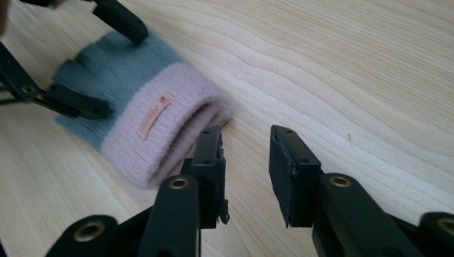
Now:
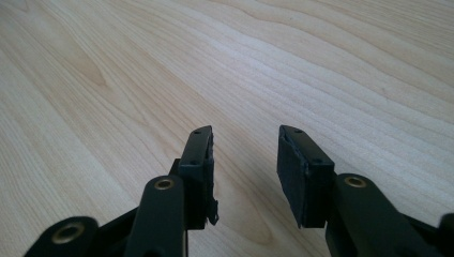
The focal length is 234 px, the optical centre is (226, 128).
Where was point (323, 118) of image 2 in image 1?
hidden
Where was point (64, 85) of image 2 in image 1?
hidden
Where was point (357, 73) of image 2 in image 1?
[328, 119]
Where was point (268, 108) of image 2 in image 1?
[253, 146]
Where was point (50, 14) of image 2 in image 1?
[67, 45]
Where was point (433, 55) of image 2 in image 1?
[390, 108]
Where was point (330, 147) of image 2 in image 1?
hidden
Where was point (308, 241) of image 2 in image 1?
out of view
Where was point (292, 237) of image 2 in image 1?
out of view
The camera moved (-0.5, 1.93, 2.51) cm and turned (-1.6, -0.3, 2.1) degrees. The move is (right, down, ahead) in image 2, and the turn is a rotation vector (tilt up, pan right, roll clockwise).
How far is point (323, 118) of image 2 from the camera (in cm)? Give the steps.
In image 1: hidden, so can't triangulate
Estimated depth: about 13.1 cm
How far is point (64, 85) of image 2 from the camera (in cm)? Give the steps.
In image 1: hidden, so can't triangulate
Estimated depth: about 18.1 cm
